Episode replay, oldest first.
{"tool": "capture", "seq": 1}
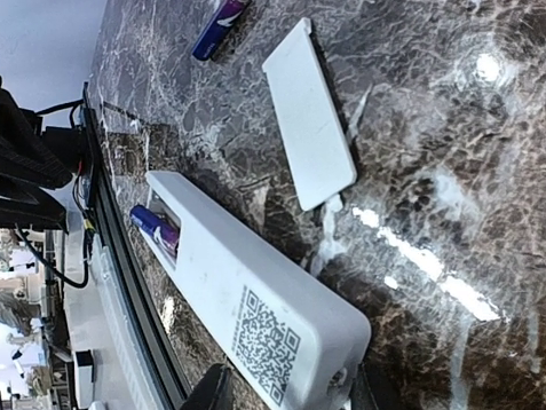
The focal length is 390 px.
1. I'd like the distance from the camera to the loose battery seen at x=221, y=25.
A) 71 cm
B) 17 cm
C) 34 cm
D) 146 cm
B
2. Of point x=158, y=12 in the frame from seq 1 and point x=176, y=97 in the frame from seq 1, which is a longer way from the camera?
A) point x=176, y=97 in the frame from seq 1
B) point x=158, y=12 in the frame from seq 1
B
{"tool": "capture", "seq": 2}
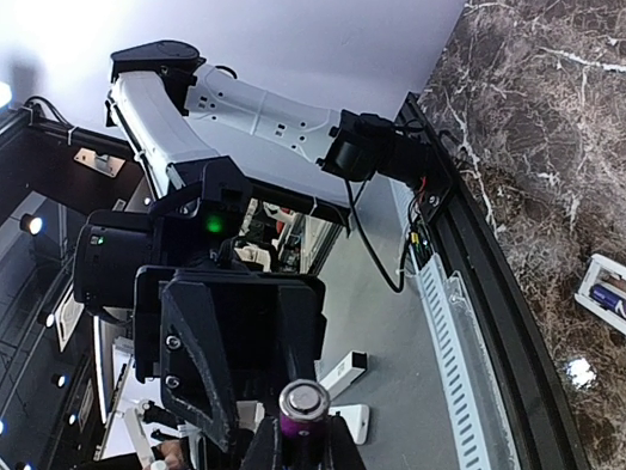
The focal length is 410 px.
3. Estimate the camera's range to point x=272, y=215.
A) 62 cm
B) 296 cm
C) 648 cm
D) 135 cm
D
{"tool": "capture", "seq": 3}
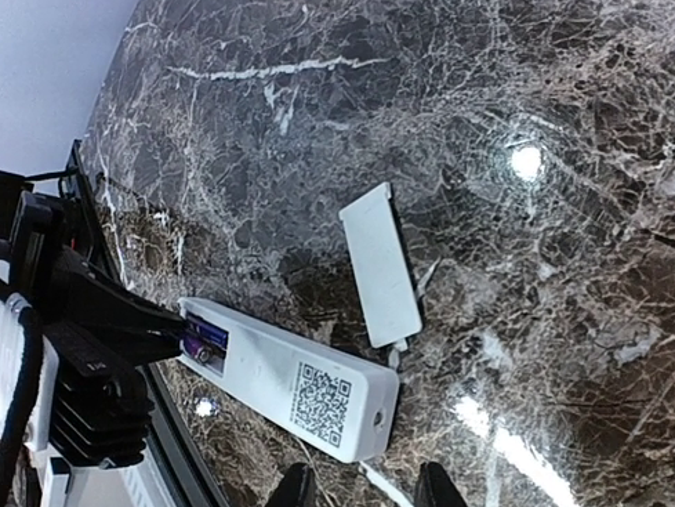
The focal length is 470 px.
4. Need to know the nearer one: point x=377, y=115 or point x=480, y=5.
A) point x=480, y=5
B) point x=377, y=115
A
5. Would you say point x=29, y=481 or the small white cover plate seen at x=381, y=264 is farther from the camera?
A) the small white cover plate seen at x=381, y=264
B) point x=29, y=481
B
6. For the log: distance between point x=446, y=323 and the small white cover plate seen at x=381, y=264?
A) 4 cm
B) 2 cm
A
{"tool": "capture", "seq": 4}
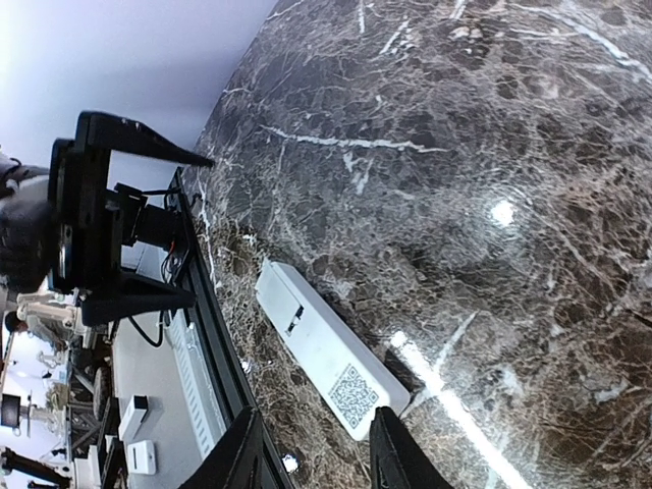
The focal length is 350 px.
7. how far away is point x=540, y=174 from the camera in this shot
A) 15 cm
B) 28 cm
A
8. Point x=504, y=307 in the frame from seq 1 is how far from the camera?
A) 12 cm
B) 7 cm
B
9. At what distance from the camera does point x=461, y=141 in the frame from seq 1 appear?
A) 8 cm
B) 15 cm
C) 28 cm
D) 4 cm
A
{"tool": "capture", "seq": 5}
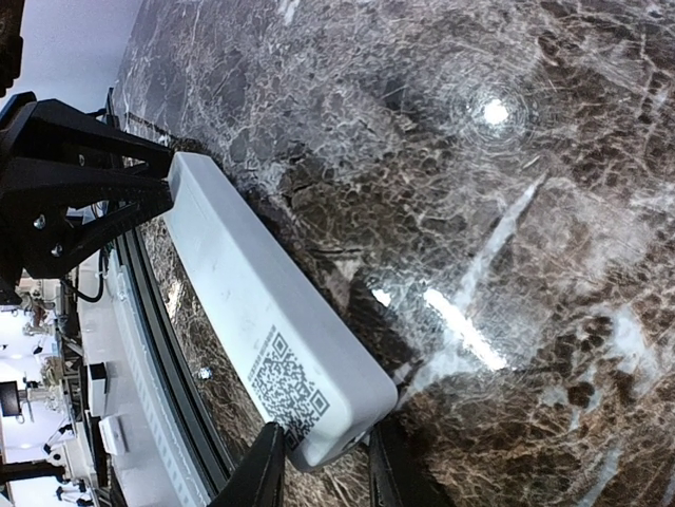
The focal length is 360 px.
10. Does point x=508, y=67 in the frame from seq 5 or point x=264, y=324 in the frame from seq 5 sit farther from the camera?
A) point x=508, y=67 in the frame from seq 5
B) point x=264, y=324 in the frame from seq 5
B
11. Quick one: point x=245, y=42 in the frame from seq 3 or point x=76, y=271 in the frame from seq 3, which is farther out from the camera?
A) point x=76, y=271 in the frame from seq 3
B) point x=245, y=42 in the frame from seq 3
B
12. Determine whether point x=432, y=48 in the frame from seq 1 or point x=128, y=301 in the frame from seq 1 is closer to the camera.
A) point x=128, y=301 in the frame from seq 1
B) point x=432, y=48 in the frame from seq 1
B
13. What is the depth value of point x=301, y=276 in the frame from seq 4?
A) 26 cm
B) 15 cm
A
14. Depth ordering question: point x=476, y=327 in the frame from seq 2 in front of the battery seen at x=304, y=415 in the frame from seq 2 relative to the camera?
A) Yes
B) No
B
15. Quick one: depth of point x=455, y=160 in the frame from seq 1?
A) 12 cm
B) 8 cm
B
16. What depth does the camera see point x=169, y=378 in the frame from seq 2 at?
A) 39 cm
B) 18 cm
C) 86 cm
B
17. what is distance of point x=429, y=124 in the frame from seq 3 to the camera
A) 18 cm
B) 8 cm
A
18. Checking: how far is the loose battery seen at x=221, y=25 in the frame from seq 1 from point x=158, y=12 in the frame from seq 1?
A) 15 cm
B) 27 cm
A
